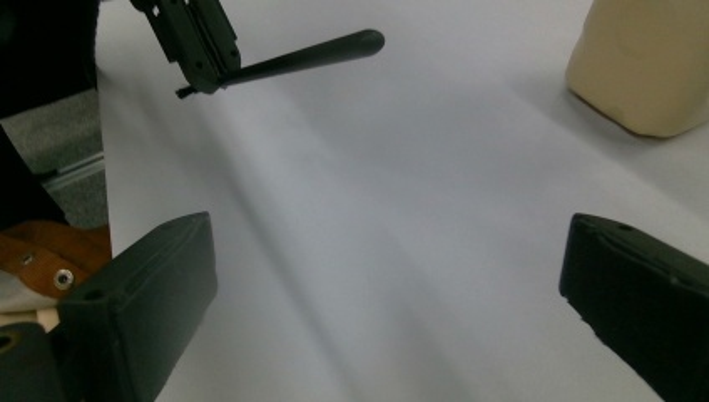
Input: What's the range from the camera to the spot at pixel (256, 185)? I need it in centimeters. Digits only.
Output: 23.7
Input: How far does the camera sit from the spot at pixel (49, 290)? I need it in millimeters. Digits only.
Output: 242
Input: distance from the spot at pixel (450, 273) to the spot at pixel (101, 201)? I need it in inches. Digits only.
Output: 50.5
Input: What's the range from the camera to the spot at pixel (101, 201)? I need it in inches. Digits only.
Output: 45.1
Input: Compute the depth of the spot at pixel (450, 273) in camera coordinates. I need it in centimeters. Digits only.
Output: 18.8
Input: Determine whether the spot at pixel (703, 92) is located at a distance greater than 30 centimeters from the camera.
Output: No.
